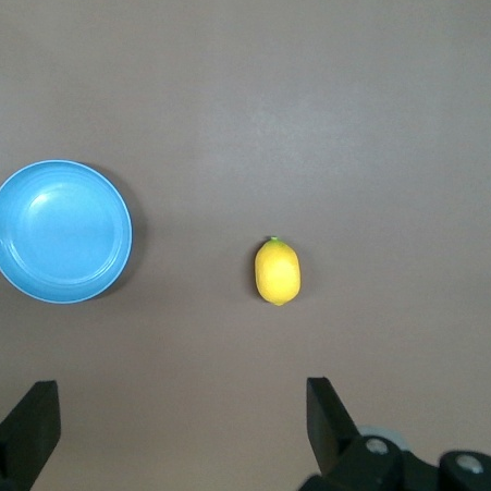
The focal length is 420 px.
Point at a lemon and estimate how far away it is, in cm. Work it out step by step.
Location: (278, 271)
Endpoints: (277, 237), (277, 305)
Apparent span = 305 - 237 = 68 px
Physical span ≈ 8.9 cm
Depth = focal length · physical span / apparent span = 420 · 8.9 / 68 = 55.0 cm
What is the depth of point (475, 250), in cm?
59.9
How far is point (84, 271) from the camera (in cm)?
59.1
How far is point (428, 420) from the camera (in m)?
0.630
